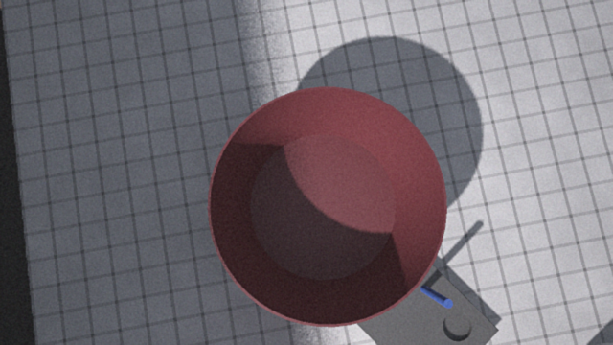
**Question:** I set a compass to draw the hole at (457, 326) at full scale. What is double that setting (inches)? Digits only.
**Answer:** 0.9

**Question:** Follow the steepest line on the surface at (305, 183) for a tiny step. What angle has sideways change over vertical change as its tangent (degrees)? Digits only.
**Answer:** 90

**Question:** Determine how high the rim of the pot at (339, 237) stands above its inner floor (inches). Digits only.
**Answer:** 2.5

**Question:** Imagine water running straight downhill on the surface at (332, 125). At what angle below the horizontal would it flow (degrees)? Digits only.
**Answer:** 72

